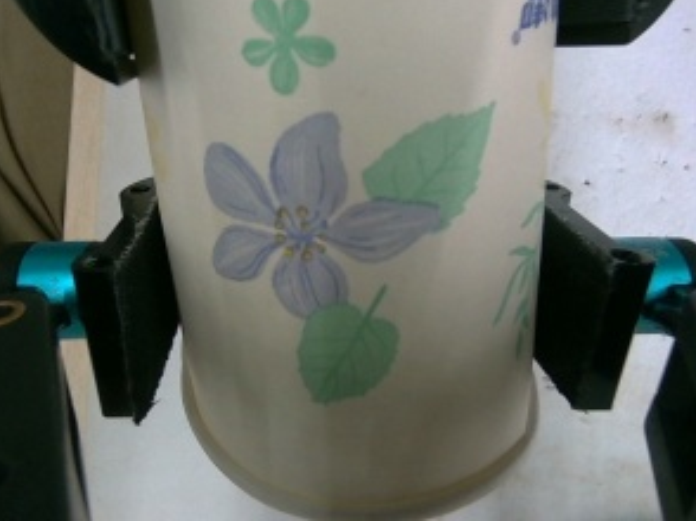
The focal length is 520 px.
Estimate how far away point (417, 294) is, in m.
0.070
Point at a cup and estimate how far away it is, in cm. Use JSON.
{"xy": [344, 69], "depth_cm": 6.0}
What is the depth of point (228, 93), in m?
0.064
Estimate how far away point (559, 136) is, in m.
0.191
